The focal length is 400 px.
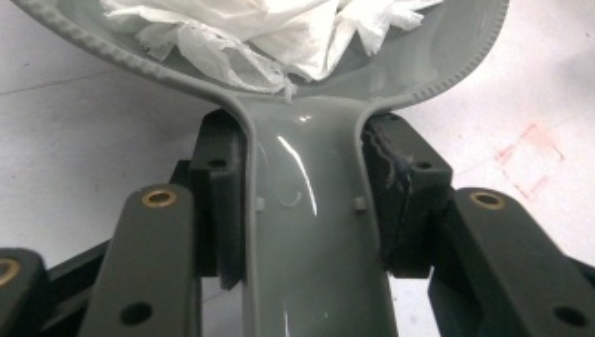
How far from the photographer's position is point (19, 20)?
14.1 centimetres

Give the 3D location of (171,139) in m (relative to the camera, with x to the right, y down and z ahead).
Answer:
(-0.047, -0.011, 0.144)

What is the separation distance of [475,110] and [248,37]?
0.140m

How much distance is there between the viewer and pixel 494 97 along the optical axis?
218 millimetres

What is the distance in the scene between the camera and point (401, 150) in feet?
0.285

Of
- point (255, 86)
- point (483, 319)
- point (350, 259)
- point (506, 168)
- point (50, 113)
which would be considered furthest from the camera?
point (506, 168)

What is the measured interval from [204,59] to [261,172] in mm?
39

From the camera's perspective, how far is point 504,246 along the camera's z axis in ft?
0.217

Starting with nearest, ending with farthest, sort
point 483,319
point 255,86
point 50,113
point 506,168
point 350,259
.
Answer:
point 483,319 < point 350,259 < point 255,86 < point 50,113 < point 506,168

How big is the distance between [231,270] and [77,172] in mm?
78

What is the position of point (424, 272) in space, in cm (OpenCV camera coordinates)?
(2.7, 2.2, 8.6)

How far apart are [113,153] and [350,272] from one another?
95 millimetres

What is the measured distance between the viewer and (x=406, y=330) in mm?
147

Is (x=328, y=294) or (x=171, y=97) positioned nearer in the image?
(x=328, y=294)

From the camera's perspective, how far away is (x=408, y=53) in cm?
13.1

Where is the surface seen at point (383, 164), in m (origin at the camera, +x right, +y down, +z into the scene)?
(0.019, -0.001, 0.090)

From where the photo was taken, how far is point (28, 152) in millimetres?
124

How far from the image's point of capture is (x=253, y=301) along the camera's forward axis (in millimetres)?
77

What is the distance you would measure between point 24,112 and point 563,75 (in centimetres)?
28.2

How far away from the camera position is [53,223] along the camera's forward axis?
0.119m

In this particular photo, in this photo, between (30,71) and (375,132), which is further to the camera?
(30,71)

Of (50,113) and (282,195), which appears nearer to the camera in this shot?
(282,195)

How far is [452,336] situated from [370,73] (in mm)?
80
